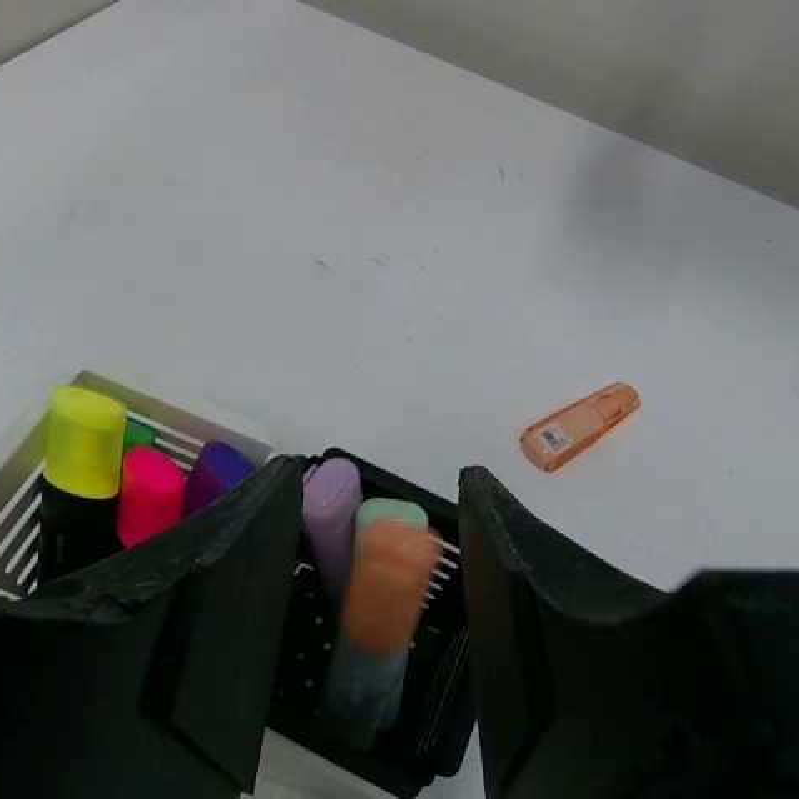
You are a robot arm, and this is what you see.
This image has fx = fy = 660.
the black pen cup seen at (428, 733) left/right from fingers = 1.4 centimeters right.
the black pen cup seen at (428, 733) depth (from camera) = 19.7 centimeters.
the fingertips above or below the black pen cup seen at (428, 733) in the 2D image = Above.
